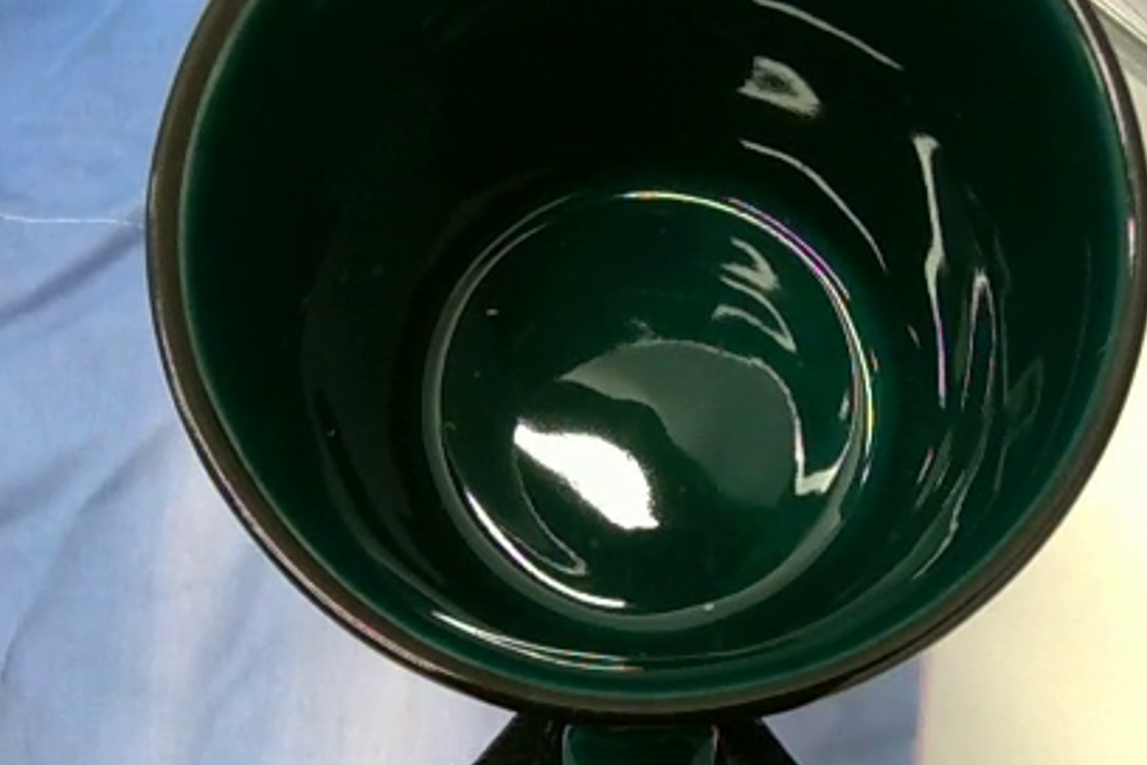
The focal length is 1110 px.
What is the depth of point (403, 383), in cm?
14.0
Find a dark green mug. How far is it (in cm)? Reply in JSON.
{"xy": [656, 246], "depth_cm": 14.6}
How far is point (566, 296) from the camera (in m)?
0.15
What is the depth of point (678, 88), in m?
0.13
